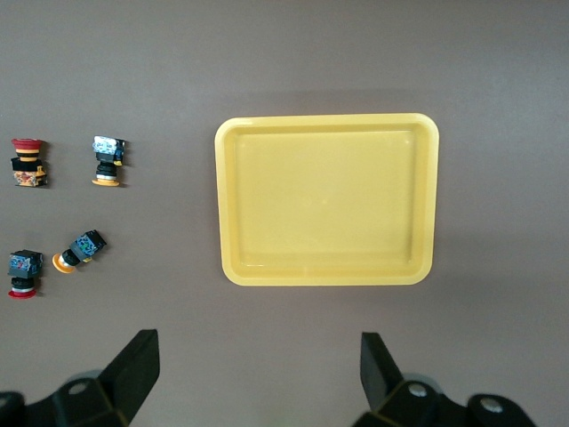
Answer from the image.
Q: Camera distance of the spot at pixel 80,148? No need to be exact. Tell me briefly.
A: Somewhere near 22 inches.
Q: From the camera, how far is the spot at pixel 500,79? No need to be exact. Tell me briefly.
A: I'd say 20 inches.
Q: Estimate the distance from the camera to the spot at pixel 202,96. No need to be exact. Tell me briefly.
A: That's 21 inches.
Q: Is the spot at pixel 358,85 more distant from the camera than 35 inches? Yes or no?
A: no
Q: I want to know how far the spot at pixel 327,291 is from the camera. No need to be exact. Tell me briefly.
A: I'd say 23 inches.
